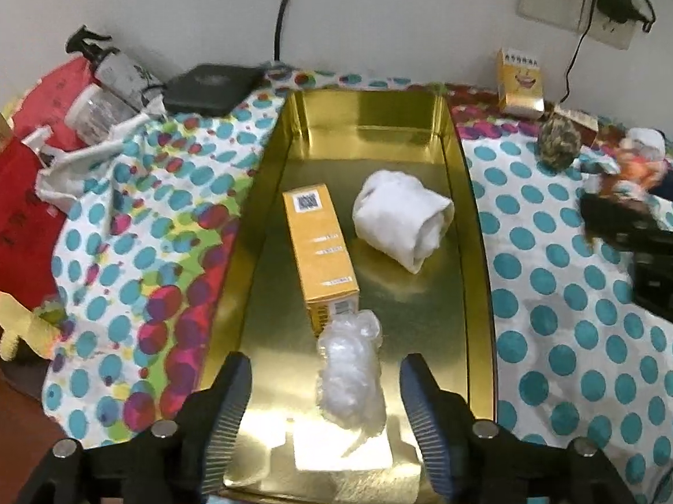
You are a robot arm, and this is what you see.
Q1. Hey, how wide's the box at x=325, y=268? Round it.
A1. About 3 cm

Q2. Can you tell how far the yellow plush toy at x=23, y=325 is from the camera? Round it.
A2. About 36 cm

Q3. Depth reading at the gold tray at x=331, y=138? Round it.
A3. About 34 cm

